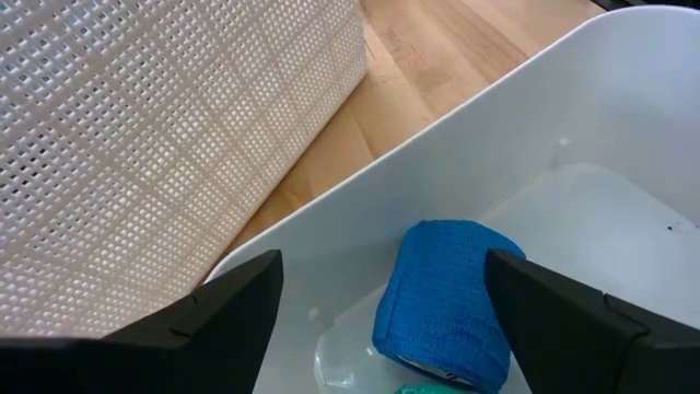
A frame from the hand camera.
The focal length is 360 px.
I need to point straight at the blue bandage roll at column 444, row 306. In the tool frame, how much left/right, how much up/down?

2.2 centimeters to the right, 2.2 centimeters down

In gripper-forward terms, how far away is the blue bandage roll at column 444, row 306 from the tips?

0.7 centimeters

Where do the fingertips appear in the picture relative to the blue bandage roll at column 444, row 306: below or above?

above

